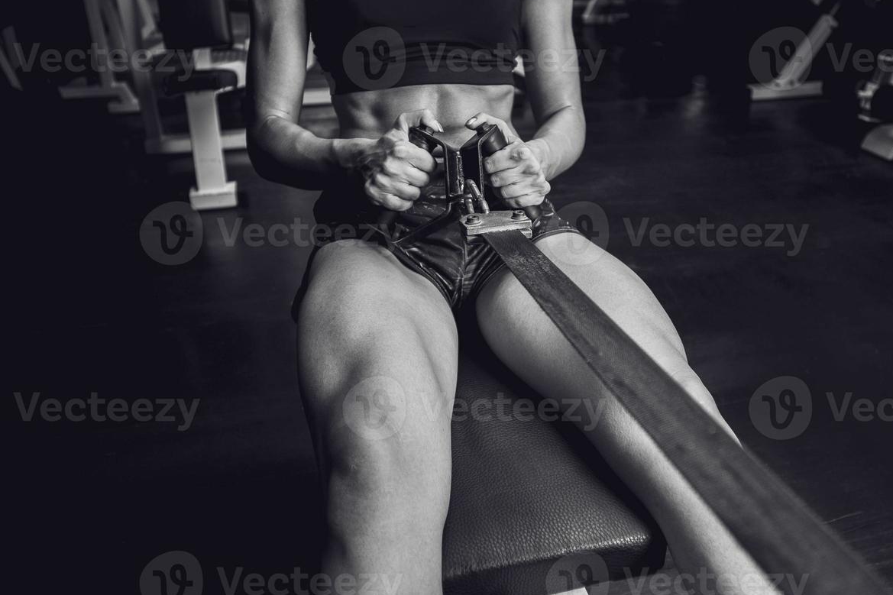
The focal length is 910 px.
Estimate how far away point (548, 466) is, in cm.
87.4
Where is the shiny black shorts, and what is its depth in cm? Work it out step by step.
Position in the image: (422, 247)
Edges: (314, 229), (574, 229)
Apparent size = 574 − 314 = 260 px
Actual size ≈ 31.4 cm
Distance from the camera = focal length × actual size ÷ apparent size = 910 × 31.4 ÷ 260 = 109.9 cm
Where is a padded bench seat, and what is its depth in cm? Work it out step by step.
Position in the image: (530, 500)
Edges: (464, 334), (588, 581)
Apparent size = √((588 − 464)² + (581 − 334)²) = 276 px
Actual size ≈ 25.4 cm
Distance from the camera = focal length × actual size ÷ apparent size = 910 × 25.4 ÷ 276 = 83.7 cm
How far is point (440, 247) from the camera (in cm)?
109.0
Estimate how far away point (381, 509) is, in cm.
78.8
